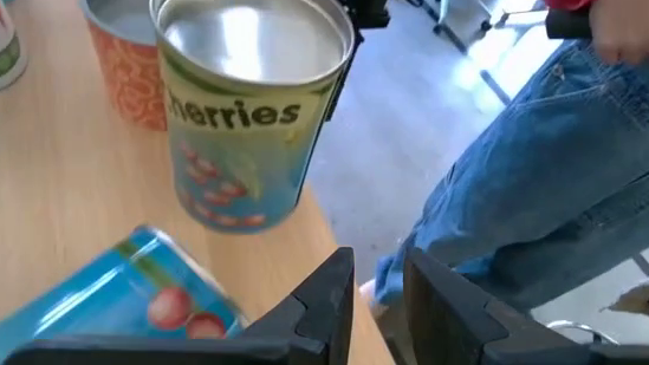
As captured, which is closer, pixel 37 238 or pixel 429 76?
pixel 37 238

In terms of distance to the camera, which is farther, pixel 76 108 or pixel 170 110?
pixel 76 108

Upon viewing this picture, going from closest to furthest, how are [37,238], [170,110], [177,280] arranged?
[177,280] < [170,110] < [37,238]

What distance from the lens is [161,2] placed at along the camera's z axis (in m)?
0.13

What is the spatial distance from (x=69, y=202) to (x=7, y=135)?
0.161 ft

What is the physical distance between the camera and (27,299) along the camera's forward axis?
0.15 m

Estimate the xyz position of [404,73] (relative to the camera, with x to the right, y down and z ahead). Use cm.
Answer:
(39.0, -52.5, 185.5)

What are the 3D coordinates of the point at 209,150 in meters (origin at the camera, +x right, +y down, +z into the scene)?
(-0.042, -0.012, 0.141)

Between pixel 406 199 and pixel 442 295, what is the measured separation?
53.79 inches

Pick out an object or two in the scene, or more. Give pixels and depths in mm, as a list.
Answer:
- orange can (124, 51): 174 mm
- blue can (114, 299): 103 mm

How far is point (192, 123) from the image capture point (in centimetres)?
13.4

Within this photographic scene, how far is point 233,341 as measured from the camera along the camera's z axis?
3.5 centimetres

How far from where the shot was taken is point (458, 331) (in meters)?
0.07

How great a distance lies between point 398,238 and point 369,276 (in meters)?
0.19

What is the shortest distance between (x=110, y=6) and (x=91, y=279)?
0.14m

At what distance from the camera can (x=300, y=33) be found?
0.14 m

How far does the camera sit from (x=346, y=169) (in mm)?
1420

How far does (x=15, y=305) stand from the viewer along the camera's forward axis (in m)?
0.15
